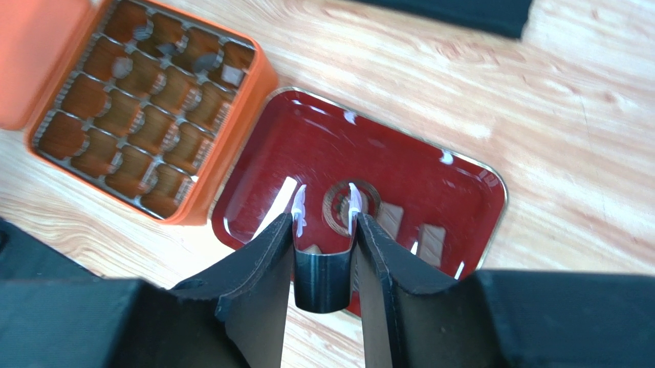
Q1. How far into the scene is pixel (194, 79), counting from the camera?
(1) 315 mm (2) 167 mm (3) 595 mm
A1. 1

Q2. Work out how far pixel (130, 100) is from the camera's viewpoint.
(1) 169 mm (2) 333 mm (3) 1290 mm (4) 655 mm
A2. 2

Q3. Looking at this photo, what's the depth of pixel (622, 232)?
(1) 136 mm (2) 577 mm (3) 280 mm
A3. 3

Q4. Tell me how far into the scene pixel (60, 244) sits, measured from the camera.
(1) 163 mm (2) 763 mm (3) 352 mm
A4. 3

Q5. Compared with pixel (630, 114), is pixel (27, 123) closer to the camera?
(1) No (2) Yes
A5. 1

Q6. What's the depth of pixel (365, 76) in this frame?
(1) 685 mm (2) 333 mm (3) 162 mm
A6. 2

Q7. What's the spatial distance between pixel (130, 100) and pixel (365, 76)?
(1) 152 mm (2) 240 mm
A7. 2

